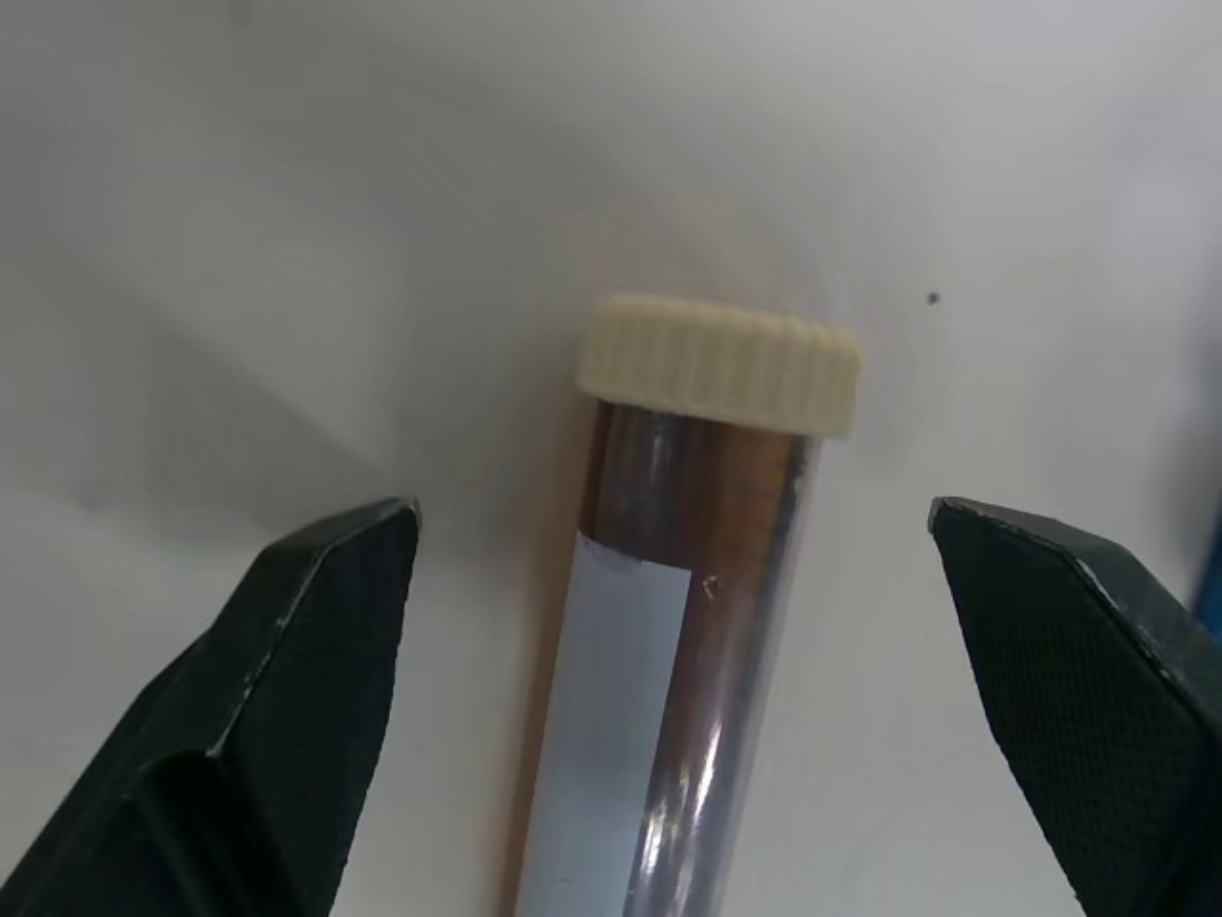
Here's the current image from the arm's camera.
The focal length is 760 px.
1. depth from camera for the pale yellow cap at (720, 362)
9.2 centimeters
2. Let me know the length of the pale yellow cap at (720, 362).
3.7 centimeters
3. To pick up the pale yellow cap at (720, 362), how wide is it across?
1.4 centimeters
